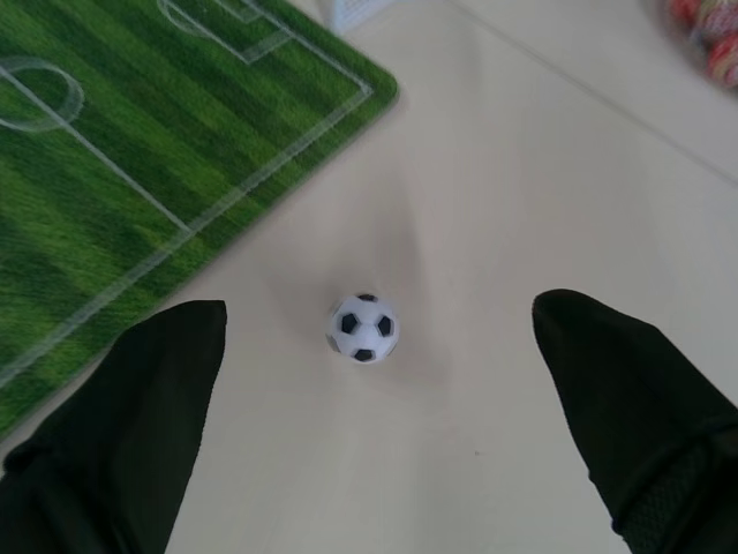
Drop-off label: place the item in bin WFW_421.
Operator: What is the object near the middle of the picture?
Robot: a small soccer ball
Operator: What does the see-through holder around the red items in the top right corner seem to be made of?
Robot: clear plastic
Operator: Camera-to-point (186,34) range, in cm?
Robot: ~21.7 cm.
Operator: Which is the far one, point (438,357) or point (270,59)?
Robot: Point (270,59).
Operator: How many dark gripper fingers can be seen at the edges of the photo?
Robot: There are two dark gripper fingers.
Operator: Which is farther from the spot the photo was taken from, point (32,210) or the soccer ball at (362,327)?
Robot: Point (32,210).
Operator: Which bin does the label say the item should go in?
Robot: bin WFW_421
